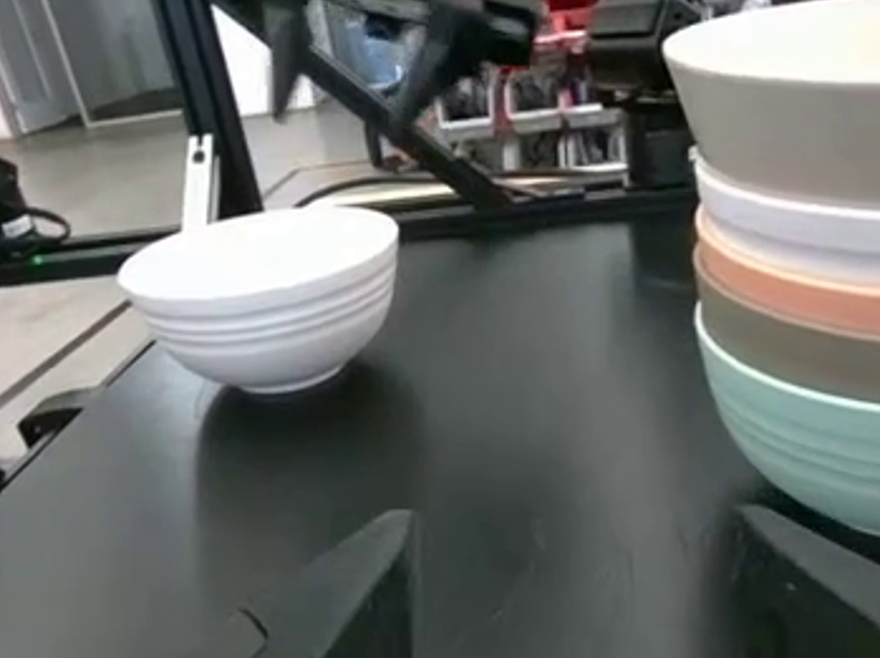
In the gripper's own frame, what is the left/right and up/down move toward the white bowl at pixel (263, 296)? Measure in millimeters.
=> Left: 119mm, down: 32mm
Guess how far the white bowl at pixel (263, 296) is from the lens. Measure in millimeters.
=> 385mm
